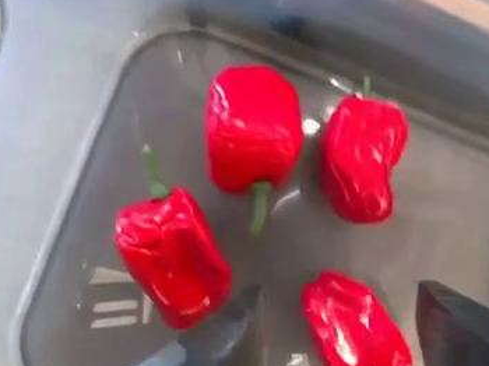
The green stem at pixel (151, 164) and the red pepper at pixel (176, 264), which one is more close to the robot fingers?

red pepper

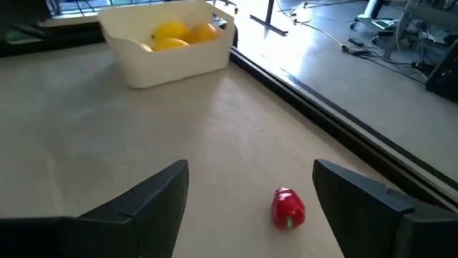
The fruit at pixel (169, 43) and the red pepper, which one is more close to the robot fingers?

red pepper

